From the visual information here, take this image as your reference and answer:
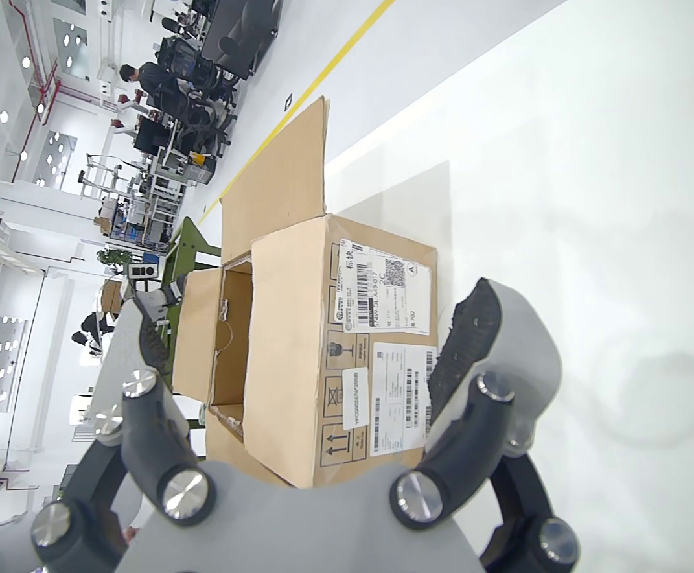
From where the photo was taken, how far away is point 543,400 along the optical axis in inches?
3.11

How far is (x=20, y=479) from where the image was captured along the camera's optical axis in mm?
4066

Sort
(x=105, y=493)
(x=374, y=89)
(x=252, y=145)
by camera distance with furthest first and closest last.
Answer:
(x=252, y=145), (x=374, y=89), (x=105, y=493)

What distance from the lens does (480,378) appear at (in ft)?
0.245

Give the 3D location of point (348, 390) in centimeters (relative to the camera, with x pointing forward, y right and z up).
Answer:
(26.7, 0.0, -8.9)

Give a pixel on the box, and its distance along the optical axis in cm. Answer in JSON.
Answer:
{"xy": [294, 315], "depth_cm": 27.9}

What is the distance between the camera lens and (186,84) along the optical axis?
10.653ft

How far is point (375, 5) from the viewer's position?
1713mm

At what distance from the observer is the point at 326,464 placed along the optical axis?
246 millimetres

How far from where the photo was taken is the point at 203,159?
3601 millimetres

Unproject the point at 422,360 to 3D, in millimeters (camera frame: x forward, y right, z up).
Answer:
(328, 75, -76)

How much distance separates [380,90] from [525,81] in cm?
145.8

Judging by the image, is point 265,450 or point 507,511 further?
point 265,450

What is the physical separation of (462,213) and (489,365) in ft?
1.009

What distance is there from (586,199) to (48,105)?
26.231ft

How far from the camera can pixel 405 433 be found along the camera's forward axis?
0.994ft

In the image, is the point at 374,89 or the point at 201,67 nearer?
the point at 374,89

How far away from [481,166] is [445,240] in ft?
0.285
